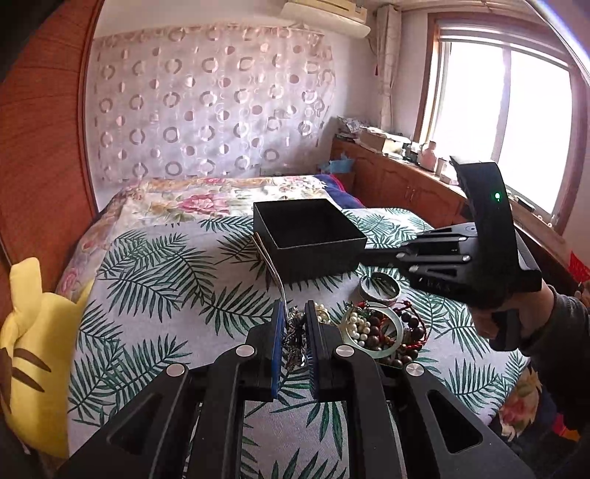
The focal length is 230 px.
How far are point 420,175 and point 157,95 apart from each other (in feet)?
7.192

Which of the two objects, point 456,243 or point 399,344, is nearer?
point 456,243

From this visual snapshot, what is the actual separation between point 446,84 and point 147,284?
7.937 ft

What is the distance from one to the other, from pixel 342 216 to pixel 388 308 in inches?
6.31

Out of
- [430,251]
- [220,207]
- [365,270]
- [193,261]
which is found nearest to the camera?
[430,251]

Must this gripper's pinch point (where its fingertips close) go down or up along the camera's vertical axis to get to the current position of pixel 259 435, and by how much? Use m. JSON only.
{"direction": "down", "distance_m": 0.117}

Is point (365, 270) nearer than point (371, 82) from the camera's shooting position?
Yes

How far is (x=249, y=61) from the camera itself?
1.441 m

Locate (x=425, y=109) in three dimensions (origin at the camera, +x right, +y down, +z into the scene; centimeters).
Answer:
(117.4, -127.0, 149.3)

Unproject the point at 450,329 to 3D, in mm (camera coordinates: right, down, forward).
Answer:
(213, 108, 244)

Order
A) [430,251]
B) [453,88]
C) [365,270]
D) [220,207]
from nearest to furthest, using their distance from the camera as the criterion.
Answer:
[430,251] < [365,270] < [220,207] < [453,88]

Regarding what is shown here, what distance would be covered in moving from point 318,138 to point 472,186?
2.294 m

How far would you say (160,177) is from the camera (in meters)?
1.763

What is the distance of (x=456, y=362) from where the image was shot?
7.93 inches

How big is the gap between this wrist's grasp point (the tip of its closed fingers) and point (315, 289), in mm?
161

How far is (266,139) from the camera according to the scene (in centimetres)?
196.5

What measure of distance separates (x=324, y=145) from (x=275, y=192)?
1.250m

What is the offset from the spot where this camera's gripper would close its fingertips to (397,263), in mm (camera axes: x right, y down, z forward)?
(94, -23, 61)

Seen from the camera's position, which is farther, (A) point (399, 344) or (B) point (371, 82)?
(B) point (371, 82)

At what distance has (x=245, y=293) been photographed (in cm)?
26.9

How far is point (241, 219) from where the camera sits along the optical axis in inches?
16.24

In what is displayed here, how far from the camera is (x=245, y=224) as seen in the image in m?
0.401

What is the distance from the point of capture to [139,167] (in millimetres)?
1609

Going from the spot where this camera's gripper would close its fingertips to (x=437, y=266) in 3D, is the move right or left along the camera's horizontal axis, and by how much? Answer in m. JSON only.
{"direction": "right", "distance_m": 0.116}

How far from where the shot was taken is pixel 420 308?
0.275 m

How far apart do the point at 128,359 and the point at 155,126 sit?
205.2 cm

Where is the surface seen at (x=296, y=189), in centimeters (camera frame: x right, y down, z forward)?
(1.2, -37.5, 136.4)
